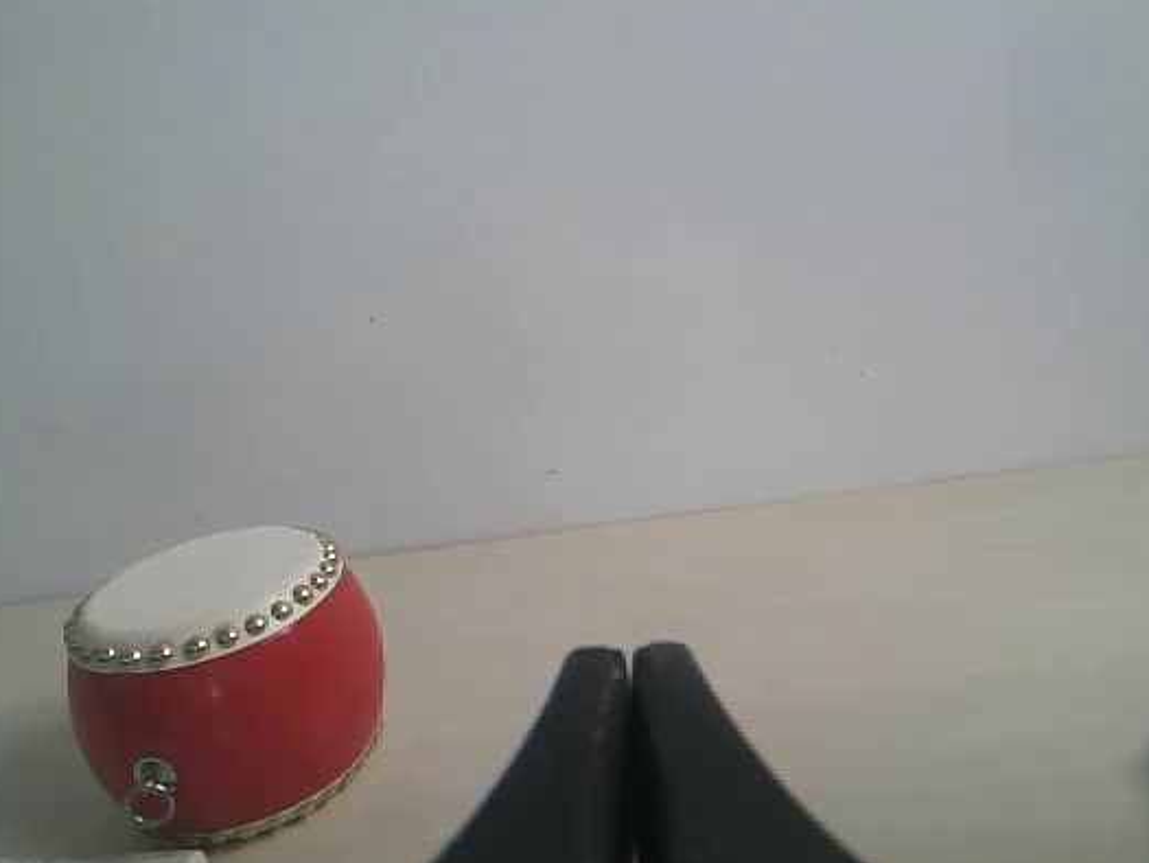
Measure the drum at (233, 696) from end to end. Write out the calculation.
Physical size ≈ 14.1 cm
Endpoints: (182, 542), (277, 826)
Apparent size = √((277 − 182)² + (826 − 542)²) = 299 px
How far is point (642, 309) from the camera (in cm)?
65.1
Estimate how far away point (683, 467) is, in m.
0.695
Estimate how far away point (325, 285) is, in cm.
65.1
